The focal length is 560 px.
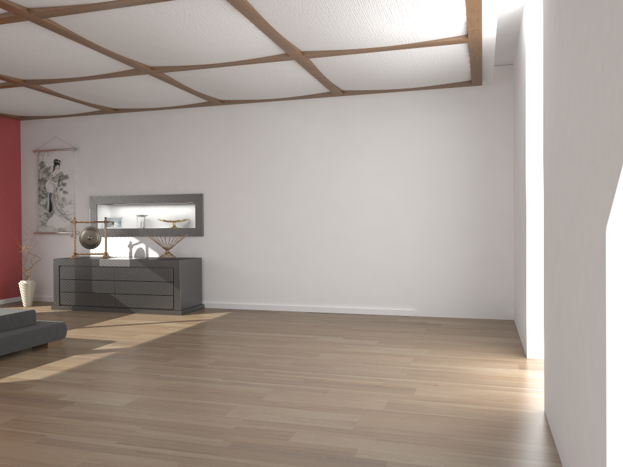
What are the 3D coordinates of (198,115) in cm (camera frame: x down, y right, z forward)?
(-141, -136, 672)

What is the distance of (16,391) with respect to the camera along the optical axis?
3.36 metres

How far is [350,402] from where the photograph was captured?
10.2ft

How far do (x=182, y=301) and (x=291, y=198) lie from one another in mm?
1669

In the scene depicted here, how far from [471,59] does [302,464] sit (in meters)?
3.66

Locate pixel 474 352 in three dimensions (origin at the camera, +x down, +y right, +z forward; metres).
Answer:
(0.91, 1.24, 4.27)

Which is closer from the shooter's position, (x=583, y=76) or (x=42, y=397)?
(x=583, y=76)

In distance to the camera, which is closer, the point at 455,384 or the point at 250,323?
the point at 455,384

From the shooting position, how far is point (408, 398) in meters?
3.16

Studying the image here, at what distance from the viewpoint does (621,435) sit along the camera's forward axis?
4.26 ft

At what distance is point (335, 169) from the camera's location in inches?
245

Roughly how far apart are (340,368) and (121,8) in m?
2.75

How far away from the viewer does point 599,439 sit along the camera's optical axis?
60.9 inches

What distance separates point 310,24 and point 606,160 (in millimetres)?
2759

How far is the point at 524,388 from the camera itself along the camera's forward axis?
334cm

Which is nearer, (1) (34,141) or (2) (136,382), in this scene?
(2) (136,382)

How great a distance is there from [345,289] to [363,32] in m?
3.08

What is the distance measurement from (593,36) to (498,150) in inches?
169

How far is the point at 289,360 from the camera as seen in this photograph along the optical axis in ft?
13.4

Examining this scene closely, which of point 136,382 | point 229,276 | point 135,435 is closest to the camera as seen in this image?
point 135,435

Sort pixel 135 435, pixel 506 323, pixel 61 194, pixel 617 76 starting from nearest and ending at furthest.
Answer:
pixel 617 76 < pixel 135 435 < pixel 506 323 < pixel 61 194

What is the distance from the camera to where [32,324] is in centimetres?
456

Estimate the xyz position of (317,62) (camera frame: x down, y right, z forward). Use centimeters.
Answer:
(-147, 5, 480)
